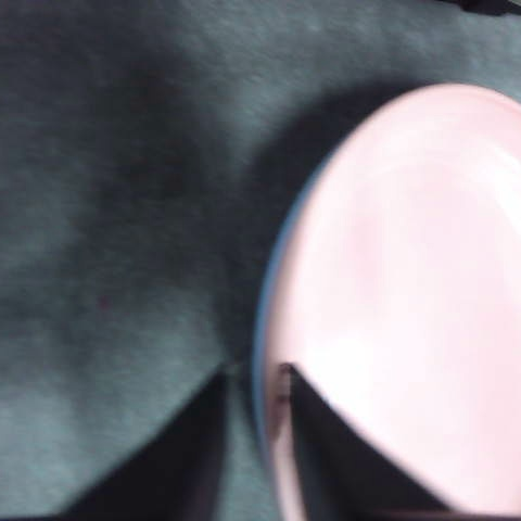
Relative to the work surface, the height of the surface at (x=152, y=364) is 0 mm.
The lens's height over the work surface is 158 mm.
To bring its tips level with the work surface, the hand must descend 47 mm.
